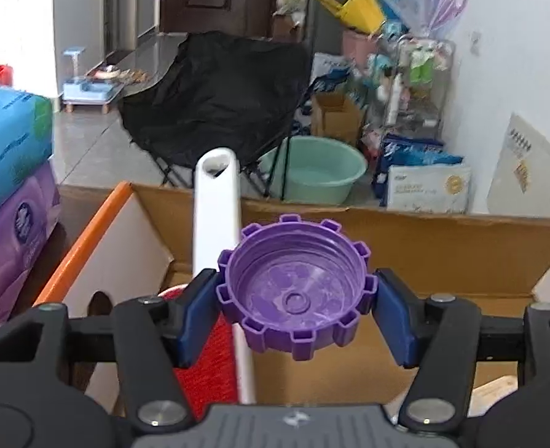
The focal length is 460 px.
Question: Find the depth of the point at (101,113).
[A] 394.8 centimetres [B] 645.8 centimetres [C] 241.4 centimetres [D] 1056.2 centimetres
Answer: [C]

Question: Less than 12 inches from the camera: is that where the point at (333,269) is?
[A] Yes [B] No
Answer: [A]

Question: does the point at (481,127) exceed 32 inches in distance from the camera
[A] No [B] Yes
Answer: [B]

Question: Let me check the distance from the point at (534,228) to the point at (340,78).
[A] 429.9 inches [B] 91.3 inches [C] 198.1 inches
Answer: [B]

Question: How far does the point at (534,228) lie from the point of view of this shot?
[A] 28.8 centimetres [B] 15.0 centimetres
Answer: [A]

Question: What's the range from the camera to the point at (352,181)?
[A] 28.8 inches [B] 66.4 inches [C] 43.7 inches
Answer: [B]

